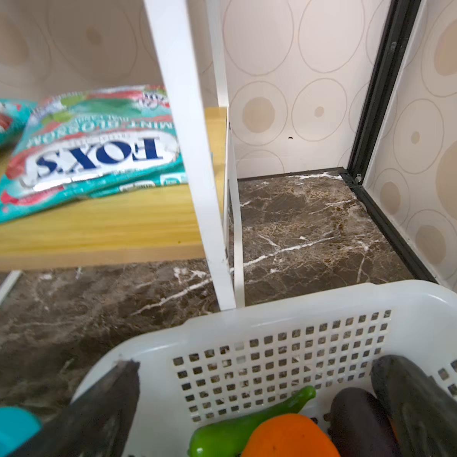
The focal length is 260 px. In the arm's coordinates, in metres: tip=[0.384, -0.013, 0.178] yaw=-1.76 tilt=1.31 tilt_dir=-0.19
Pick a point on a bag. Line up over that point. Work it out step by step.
Bag: at (96, 146)
Where the gripper would land: (261, 438)
Error right in the picture: about -0.106 m
Error up in the picture: about 0.120 m
Picture right, in the arm's axes = (cos(yaw), sin(yaw)) = (cos(-1.76), sin(-1.76)) = (-0.188, -0.982)
Picture up, in the arm's axes = (-sin(yaw), cos(yaw)) = (0.982, -0.188)
Move = error right * picture right + error up * picture up = -0.106 * (-0.188, -0.982) + 0.120 * (0.982, -0.188) = (0.138, 0.082) m
New position = tip + move = (0.384, -0.013) + (0.138, 0.082) = (0.522, 0.069) m
Distance to move = sqrt(0.138^2 + 0.082^2) = 0.161 m
Lined up before moving (within 0.02 m)? 0.161 >= 0.02, so no
